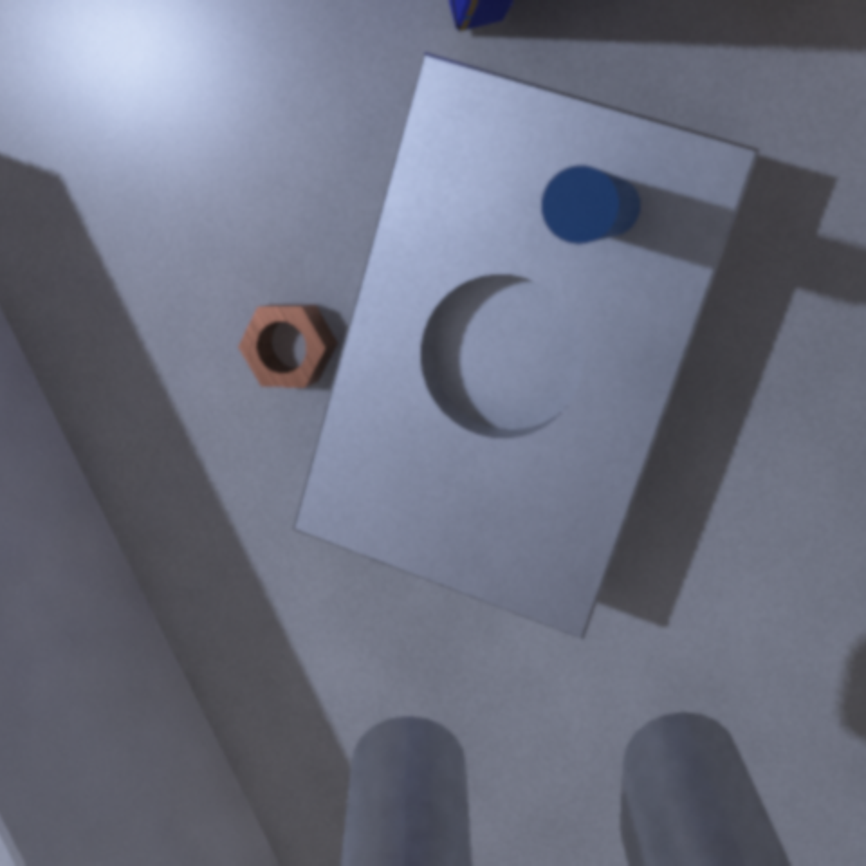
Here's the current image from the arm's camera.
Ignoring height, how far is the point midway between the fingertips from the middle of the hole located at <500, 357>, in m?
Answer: 0.036 metres
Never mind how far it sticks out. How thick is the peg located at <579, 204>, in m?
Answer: 0.008 metres
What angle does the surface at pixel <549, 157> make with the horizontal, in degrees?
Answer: 0 degrees
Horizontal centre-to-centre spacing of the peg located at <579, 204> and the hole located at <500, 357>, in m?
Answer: 0.025 metres
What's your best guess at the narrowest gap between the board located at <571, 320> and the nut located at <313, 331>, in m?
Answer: 0.006 metres
